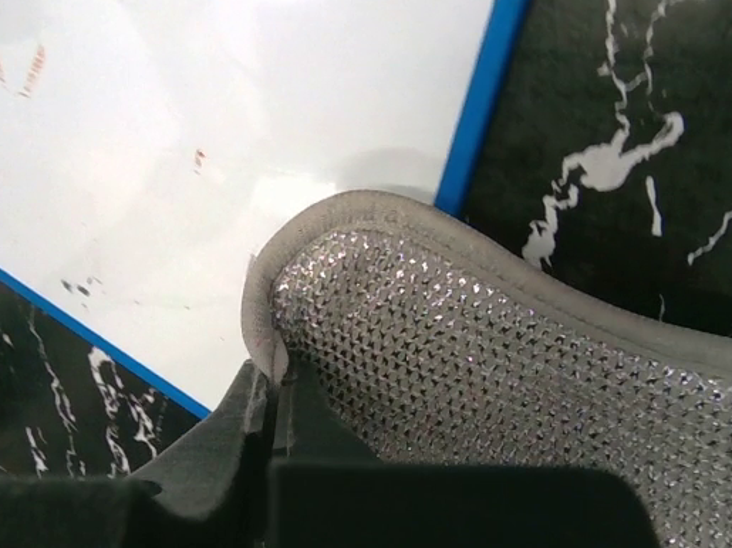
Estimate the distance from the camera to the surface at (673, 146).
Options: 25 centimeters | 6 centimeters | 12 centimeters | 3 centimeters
12 centimeters
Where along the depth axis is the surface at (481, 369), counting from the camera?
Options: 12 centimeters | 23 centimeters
12 centimeters
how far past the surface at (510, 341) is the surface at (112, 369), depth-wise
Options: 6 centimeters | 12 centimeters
12 centimeters
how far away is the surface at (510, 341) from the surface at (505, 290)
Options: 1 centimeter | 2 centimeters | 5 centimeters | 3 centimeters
1 centimeter
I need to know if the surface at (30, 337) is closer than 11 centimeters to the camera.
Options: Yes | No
No
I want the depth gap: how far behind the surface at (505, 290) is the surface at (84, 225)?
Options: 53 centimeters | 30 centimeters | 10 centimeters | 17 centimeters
10 centimeters
